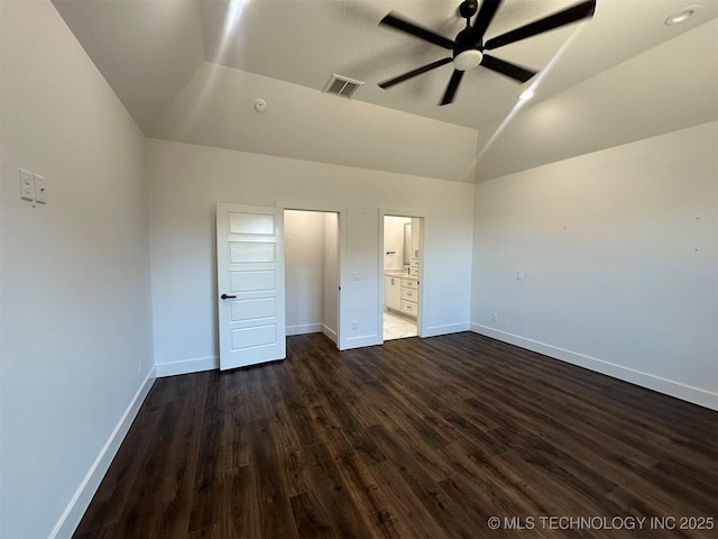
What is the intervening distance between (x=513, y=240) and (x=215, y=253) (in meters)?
4.50

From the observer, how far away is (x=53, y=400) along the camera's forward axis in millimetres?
1335

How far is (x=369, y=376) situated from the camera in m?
3.34

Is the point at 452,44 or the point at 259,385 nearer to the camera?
the point at 452,44

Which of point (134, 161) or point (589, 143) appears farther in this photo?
point (589, 143)

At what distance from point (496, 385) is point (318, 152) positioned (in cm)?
371

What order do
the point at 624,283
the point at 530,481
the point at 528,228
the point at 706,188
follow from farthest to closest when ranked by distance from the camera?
the point at 528,228
the point at 624,283
the point at 706,188
the point at 530,481

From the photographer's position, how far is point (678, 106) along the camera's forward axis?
8.55 feet

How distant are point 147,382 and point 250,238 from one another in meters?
1.93

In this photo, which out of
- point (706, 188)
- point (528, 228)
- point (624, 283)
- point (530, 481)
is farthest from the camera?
point (528, 228)

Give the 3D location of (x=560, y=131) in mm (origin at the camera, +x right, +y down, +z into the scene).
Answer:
(2539, -1733, 3430)

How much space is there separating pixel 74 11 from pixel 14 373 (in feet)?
6.04

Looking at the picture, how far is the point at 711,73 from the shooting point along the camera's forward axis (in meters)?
2.31

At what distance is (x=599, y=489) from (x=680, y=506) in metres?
0.39

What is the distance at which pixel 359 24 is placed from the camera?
7.05 feet

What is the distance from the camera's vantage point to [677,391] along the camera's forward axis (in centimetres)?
286

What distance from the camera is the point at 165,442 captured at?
2.17 m

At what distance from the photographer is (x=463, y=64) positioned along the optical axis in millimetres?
1979

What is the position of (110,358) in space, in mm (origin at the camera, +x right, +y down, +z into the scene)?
(-1850, 664, 2025)

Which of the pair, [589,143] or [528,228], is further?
[528,228]

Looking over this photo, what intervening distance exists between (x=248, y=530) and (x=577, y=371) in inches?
157

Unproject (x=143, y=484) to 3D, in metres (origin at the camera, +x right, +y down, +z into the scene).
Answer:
(-1.41, 1.40, 1.77)

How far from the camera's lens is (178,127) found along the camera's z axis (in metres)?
3.07
